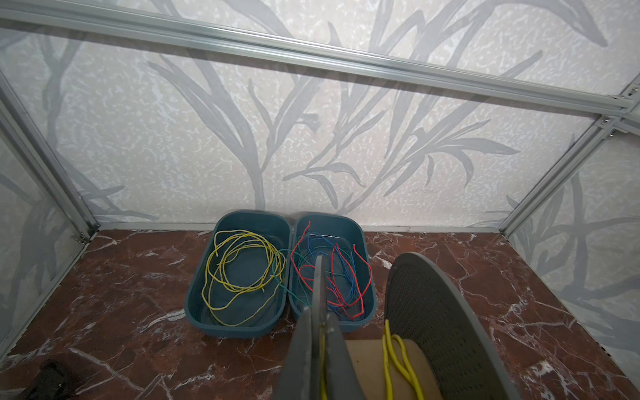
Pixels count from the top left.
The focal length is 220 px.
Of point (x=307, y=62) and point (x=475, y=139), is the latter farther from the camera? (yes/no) yes
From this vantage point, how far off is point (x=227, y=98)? 16.4 in
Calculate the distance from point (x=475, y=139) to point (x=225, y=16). 22.8 in
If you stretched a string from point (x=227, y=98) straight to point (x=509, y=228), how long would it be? 35.8 in
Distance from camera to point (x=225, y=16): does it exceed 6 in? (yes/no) yes
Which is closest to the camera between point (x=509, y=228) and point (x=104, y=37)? point (x=104, y=37)
